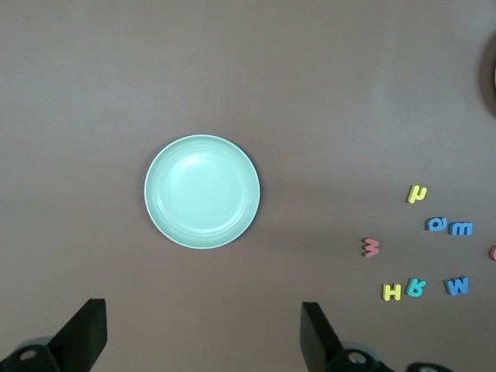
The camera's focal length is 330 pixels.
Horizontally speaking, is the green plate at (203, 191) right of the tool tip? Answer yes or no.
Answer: no
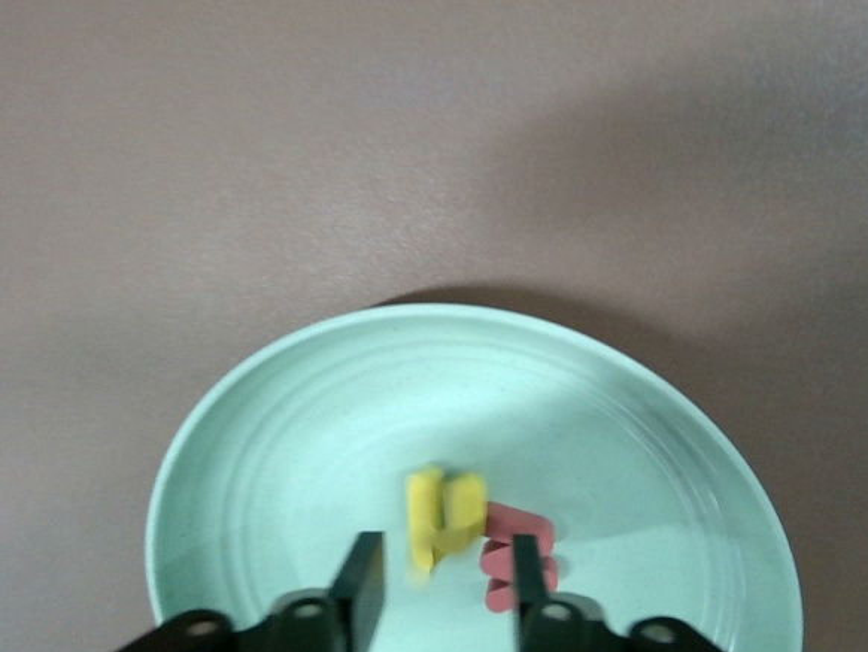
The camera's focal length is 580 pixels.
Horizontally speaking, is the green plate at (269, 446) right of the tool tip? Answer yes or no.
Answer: no
